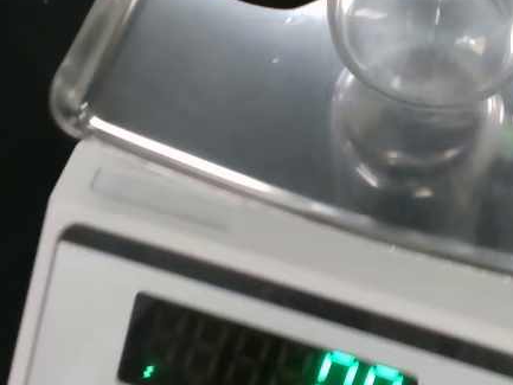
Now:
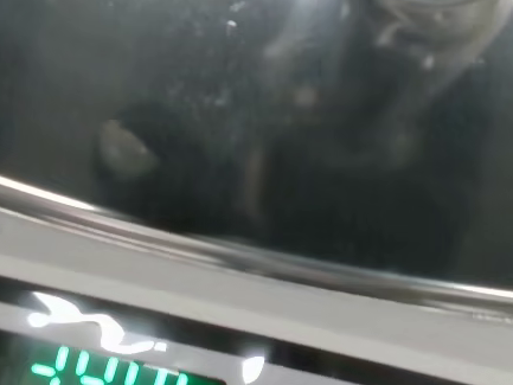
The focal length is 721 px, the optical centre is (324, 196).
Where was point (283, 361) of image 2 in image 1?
[473, 360]
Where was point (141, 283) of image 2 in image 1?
[346, 283]
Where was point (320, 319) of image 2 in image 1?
[508, 325]
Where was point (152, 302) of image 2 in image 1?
[354, 300]
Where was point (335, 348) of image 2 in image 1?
out of view
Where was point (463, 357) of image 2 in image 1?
out of view
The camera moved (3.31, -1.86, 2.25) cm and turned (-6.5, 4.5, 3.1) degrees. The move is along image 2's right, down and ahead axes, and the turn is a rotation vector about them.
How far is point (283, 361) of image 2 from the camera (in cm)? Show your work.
Match in image 1: (473, 360)
Lens distortion: small
Corrected for the turn = (473, 360) rotated by (6.5, -4.5, -3.1) degrees = (419, 268)
Disparity in x = 419 - 283 = 136 px
Pixels from centre = 419 - 324 = 95 px
Depth = (focal length * move right - pixels from centre * move ahead) / disparity = (721 * 3.31 - 95 * 2.25) / 136 = (2386.51 - 213.75) / 136 = 2172.76 / 136 = 16.0 cm
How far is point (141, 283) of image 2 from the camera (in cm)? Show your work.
Match in image 1: (346, 283)
Lens distortion: small
Corrected for the turn = (346, 283) rotated by (6.5, -4.5, -3.1) degrees = (292, 201)
Disparity in x = 292 - 141 = 151 px
Pixels from centre = 292 - 324 = -32 px
Depth = (focal length * move right - pixels from centre * move ahead) / disparity = (721 * 3.31 - (-32) * 2.25) / 151 = (2386.51 - (-72)) / 151 = 2458.51 / 151 = 16.3 cm
